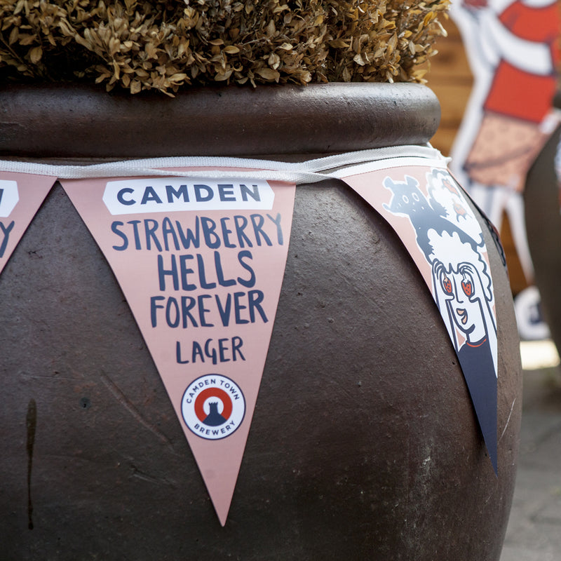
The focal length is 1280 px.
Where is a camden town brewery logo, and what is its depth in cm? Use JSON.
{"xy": [213, 407], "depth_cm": 100.9}
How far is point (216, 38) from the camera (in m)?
1.075
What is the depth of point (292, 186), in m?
1.081
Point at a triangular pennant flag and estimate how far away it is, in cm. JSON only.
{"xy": [199, 294], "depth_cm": 102.0}
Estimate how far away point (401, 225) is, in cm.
110.2
